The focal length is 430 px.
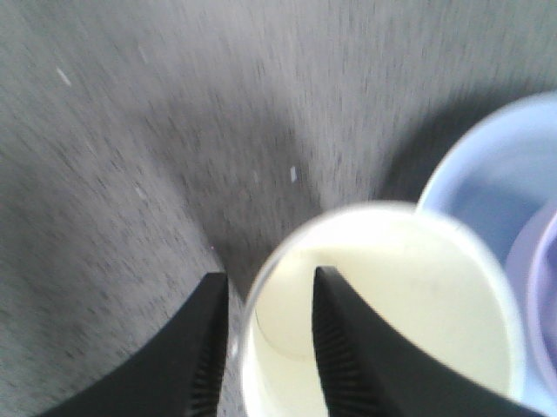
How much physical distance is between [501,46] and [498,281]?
22.3cm

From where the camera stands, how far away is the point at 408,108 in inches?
11.15

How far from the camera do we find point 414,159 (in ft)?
0.905

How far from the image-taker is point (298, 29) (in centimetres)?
28.3

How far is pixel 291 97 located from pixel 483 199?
5.35 inches

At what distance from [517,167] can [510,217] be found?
0.110 ft

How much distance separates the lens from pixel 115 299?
0.798 ft

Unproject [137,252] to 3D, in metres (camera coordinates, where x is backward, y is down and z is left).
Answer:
(-0.249, 0.036, 0.075)

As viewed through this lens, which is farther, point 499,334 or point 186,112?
point 186,112

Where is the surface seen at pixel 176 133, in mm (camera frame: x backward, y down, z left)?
(-262, -35, 56)

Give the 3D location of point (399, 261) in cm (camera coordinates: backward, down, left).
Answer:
(-16.4, 2.7, -5.0)

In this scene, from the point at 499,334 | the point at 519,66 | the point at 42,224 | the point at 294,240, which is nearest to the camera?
the point at 499,334

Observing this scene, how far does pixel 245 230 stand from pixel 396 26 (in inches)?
6.76

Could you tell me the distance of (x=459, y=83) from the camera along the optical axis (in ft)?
0.954

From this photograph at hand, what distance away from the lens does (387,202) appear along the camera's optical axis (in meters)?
0.269

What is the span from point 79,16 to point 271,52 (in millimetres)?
120

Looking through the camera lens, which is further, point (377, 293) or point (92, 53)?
point (92, 53)

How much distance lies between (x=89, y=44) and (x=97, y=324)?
166mm

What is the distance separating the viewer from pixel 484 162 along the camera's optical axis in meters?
0.266

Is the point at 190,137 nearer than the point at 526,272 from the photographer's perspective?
No

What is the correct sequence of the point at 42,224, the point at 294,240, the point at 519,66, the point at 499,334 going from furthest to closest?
the point at 519,66, the point at 42,224, the point at 294,240, the point at 499,334

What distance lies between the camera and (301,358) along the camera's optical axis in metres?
0.235

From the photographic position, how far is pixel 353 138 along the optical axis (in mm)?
276
